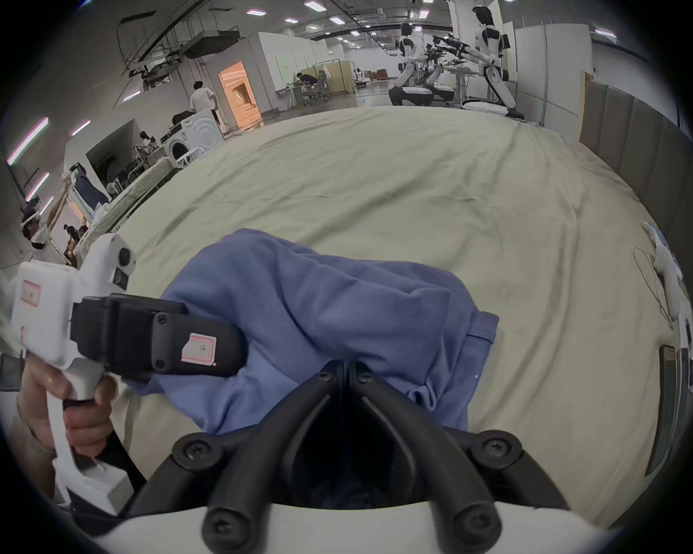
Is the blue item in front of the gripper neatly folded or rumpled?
Rumpled

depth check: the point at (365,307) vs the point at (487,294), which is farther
The point at (487,294) lies farther out.

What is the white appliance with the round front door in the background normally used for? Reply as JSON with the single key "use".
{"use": "washing clothes"}

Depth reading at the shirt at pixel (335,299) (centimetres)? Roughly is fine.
Its depth is about 12 centimetres.

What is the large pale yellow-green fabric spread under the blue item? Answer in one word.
Sheet

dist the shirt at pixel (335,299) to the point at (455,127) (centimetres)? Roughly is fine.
Roughly 54 centimetres in a straight line.

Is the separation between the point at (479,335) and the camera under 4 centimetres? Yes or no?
No.

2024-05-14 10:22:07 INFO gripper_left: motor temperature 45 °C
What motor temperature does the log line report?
45 °C

